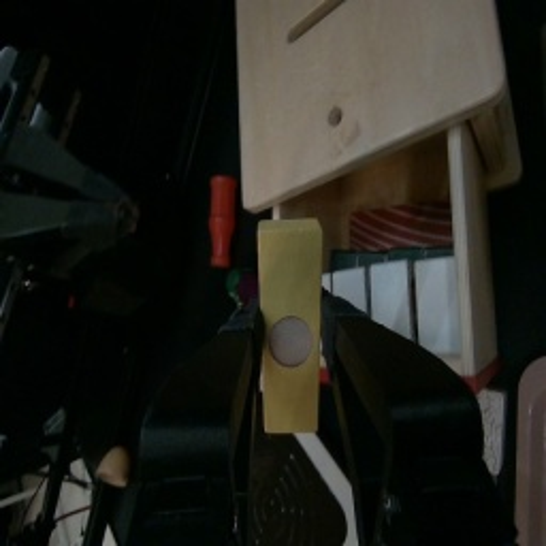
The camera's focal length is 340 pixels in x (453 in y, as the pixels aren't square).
Along the camera's viewing axis, pixel (402,193) is 21.9 centimeters out.
